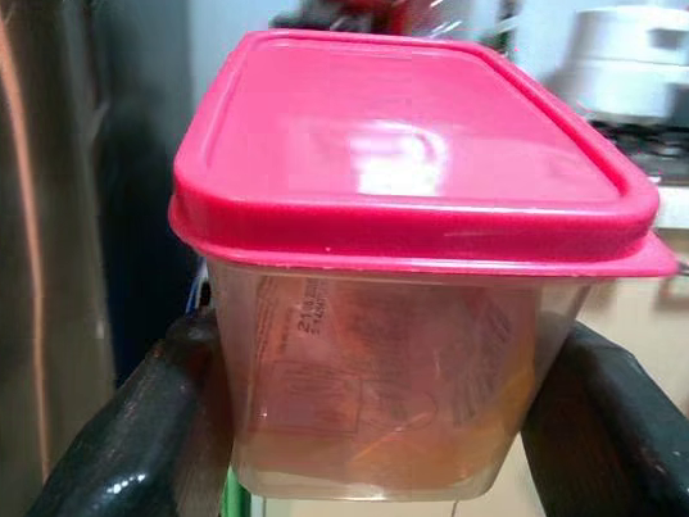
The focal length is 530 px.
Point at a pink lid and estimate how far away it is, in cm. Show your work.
Position in the image: (343, 152)
Opposite edges: (182, 143), (634, 165)
Size in pixels = √((634 - 182)² + (165 - 143)²) = 453 px
Real size ≈ 6.2 cm
Depth = focal length · real size / size in pixels = 530 · 6.2 / 453 = 7.3 cm
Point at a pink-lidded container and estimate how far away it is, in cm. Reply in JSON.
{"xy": [404, 218], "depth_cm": 6.0}
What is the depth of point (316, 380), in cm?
8.7
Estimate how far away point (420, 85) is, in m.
0.104
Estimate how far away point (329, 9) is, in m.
0.817
